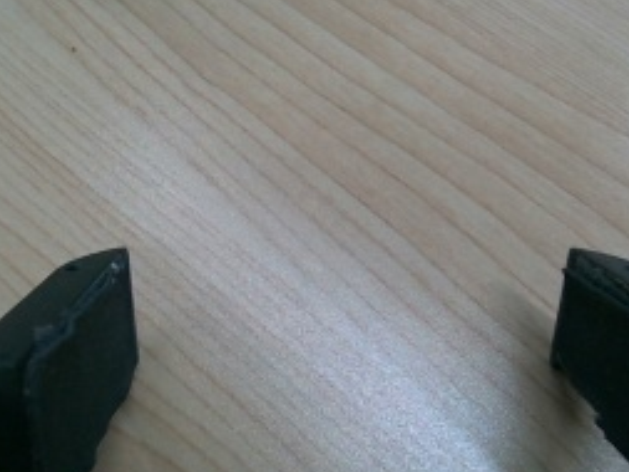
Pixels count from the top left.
Input: How far from the camera would you say the spot at pixel [528, 391] is?
Output: 10.1 cm
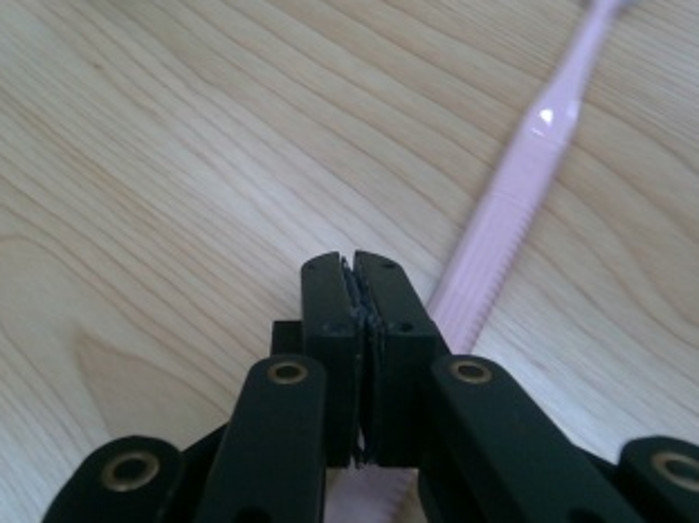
Input: How far from the camera would you say the spot at pixel [30, 75] is?
Output: 15.2 cm
